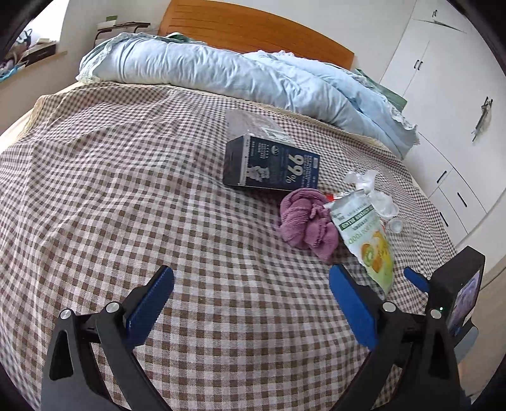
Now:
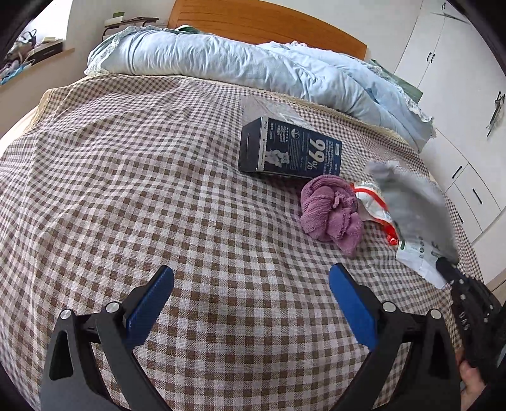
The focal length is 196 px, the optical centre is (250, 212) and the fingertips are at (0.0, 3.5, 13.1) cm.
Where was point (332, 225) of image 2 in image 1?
[309, 233]
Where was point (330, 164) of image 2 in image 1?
[308, 177]
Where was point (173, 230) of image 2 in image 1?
[164, 240]
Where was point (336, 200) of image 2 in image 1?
[312, 211]
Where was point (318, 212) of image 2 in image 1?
[296, 222]
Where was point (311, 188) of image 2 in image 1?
[290, 200]
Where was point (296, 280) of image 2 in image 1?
[274, 284]
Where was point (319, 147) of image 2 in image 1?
[297, 161]
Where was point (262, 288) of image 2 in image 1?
[243, 290]
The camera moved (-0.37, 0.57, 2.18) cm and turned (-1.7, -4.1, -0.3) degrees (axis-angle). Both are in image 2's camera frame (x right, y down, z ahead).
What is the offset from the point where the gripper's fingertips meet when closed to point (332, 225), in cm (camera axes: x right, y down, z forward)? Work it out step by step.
In image 1: (309, 233)
Lens distortion: small
Without the rotation = (309, 233) rotated by (1.7, 4.1, 0.3) degrees = (324, 228)
Parallax in x = 324 - 332 = -8 px, too small to triangulate
Depth by eye ~ 19.9 cm
Right of the camera ~ 8.9 cm
Down from the camera ~ 1.3 cm
From the fingertips = (right, down, depth) - fingertips = (8.9, 1.3, 19.9) - (0.0, 3.5, 13.1) = (8.9, -2.2, 6.8) cm
Between the fingers? no
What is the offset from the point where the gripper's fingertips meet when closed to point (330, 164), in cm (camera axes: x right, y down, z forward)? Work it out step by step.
In image 1: (308, 177)
Lens distortion: small
Without the rotation = (308, 177) rotated by (1.7, 4.1, 0.3) degrees = (324, 170)
Parallax in x = 324 - 330 = -6 px, too small to triangulate
Depth by eye ~ 23.6 cm
Right of the camera ~ 10.5 cm
Down from the camera ~ -6.4 cm
From the fingertips = (right, down, depth) - fingertips = (10.5, -6.4, 23.6) - (0.0, 3.5, 13.1) = (10.5, -9.9, 10.5) cm
Between the fingers? no
